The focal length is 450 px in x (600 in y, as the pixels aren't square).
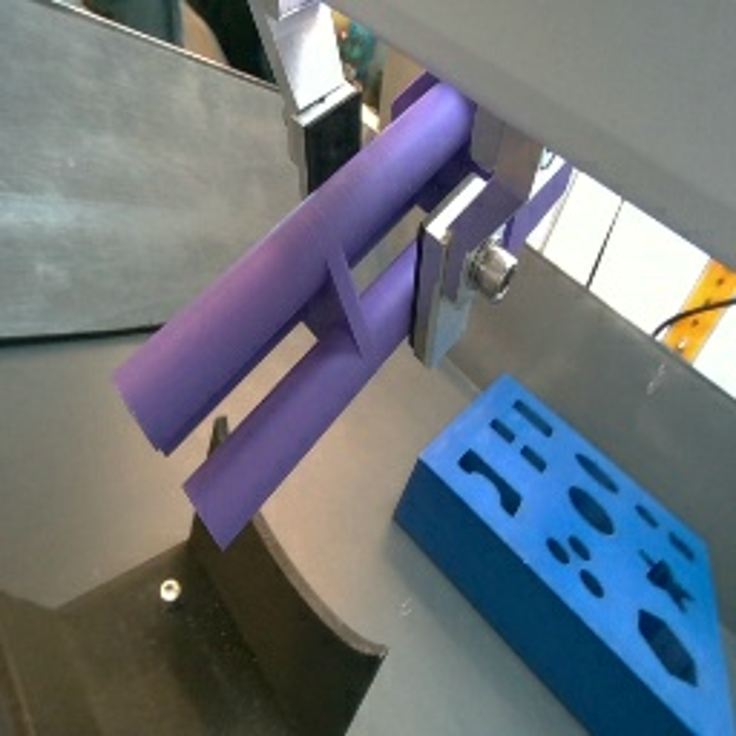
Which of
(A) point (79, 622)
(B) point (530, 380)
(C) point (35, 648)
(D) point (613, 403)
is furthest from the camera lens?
(B) point (530, 380)

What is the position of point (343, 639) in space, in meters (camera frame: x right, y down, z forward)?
(-0.007, 0.087, 0.190)

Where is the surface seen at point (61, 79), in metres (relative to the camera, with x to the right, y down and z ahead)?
(-0.238, -0.173, 0.355)

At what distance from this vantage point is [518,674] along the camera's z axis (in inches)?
11.95

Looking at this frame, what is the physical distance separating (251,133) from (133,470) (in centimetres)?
32.5

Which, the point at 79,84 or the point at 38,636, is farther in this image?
the point at 79,84

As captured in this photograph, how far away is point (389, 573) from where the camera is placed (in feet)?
1.039

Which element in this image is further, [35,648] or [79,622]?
[79,622]

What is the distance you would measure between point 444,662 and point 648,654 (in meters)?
0.134

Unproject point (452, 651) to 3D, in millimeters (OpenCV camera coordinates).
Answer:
(61, 140, 294)

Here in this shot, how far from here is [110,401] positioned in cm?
31.5

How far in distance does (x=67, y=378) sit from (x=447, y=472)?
0.906 feet

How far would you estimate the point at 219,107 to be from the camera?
470 millimetres

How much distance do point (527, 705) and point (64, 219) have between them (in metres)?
0.422

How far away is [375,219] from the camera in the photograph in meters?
0.111

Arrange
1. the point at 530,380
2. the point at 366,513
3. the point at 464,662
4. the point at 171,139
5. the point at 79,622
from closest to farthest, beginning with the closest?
the point at 79,622 → the point at 464,662 → the point at 366,513 → the point at 171,139 → the point at 530,380

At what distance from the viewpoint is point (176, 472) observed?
298 mm

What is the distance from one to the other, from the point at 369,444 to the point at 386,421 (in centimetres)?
4.3

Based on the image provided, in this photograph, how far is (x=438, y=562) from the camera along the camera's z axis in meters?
0.339

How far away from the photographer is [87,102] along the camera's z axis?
1.204 feet

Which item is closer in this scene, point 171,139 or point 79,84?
point 79,84

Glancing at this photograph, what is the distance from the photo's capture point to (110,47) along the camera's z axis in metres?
0.388

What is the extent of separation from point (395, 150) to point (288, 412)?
0.184 feet
